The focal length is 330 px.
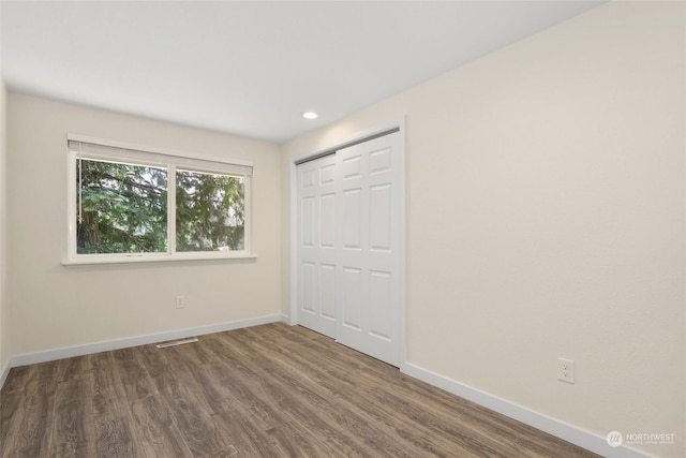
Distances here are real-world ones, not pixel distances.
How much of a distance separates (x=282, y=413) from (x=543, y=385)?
5.28 feet

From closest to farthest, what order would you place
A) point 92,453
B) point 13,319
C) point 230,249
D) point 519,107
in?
point 92,453
point 519,107
point 13,319
point 230,249

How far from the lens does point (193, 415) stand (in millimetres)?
2098

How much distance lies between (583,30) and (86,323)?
14.5 feet

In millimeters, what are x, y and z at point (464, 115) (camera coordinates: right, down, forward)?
(875, -817, 2369)

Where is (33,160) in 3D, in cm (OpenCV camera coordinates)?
(-270, -60, 288)

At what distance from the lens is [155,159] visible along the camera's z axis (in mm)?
3498

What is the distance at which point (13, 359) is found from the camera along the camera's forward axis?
9.14 feet

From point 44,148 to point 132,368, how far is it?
2.09 metres

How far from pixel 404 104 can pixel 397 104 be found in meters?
0.09

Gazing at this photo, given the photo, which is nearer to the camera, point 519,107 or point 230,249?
point 519,107

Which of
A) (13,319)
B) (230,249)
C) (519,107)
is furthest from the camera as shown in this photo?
(230,249)

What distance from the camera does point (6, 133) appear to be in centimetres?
275

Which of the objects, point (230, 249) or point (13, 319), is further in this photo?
point (230, 249)

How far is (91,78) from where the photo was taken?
256 centimetres

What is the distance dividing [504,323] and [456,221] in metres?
0.75

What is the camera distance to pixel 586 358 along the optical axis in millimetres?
1783

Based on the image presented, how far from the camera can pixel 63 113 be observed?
301cm

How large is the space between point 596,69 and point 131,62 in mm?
2915

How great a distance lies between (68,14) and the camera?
1818 millimetres

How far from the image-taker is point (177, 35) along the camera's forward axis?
2.01m

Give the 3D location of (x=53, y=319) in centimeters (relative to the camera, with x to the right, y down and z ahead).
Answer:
(-261, 81, 296)
